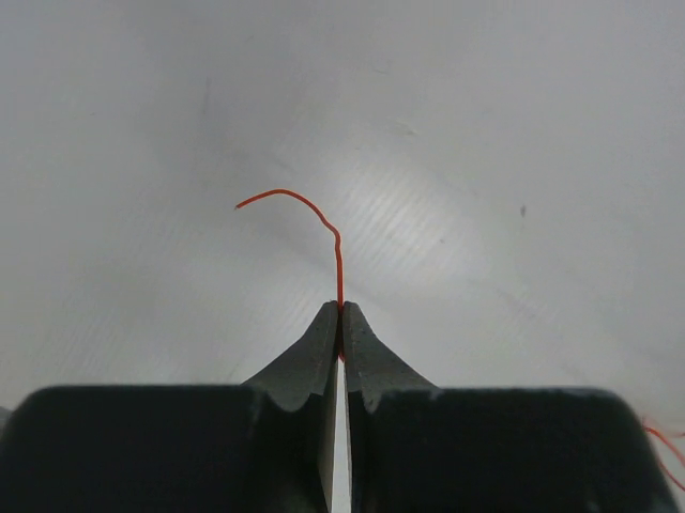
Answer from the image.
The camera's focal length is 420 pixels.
Measured from the camera, the farther of pixel [618, 260] and pixel [397, 71] is pixel [618, 260].
The camera is separated from pixel [415, 212] by 0.233 m.
Of pixel [285, 369] and pixel [71, 121], the more distant from the viewpoint is pixel [71, 121].
Between pixel [506, 335] and pixel [143, 181], the lens is nearest to pixel [143, 181].
The actual distance between pixel [618, 260] and pixel [415, 212] is close to 0.136 m.
